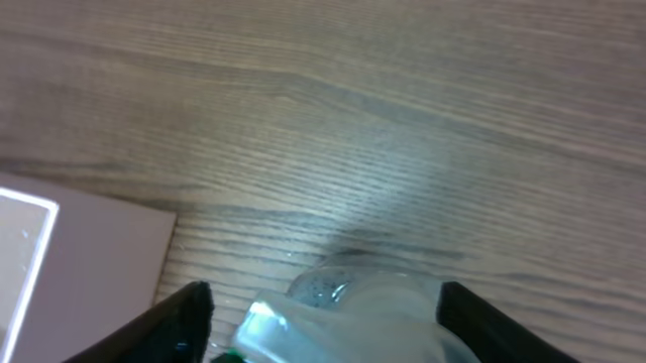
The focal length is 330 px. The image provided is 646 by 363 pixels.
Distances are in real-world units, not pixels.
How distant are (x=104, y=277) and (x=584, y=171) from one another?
0.355 meters

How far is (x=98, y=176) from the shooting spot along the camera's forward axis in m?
0.260

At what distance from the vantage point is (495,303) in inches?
8.49

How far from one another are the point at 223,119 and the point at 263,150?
0.139ft

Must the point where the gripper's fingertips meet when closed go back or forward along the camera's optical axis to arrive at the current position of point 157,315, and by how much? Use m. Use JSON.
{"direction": "back", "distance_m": 0.023}

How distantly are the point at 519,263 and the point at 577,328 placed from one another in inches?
2.02

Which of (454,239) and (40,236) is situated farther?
(40,236)

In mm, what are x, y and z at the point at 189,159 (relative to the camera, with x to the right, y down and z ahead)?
(-102, -16, 254)

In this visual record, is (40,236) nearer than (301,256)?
No

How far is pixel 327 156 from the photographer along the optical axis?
0.243 m

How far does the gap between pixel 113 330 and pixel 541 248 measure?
30.8 cm

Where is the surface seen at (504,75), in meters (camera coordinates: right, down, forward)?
(0.135, -0.077, 0.239)

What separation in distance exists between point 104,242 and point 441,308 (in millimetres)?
256

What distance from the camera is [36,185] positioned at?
10.40 inches

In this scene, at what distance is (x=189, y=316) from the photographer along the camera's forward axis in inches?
3.24

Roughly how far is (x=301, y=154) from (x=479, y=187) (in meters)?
0.129

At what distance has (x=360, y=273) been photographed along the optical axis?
227mm

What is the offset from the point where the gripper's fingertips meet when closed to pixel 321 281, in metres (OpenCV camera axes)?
(0.001, 0.035, 0.131)

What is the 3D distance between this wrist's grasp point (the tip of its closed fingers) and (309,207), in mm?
145

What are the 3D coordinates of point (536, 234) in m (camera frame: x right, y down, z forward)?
(0.146, 0.037, 0.220)

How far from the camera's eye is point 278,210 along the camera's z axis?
0.240 m

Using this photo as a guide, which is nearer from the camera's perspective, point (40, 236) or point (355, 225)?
point (355, 225)

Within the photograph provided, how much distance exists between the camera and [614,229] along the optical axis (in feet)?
0.706

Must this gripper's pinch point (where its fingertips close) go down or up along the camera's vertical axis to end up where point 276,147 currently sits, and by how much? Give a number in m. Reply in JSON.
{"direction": "up", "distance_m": 0.059}

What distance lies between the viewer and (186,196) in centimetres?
25.0
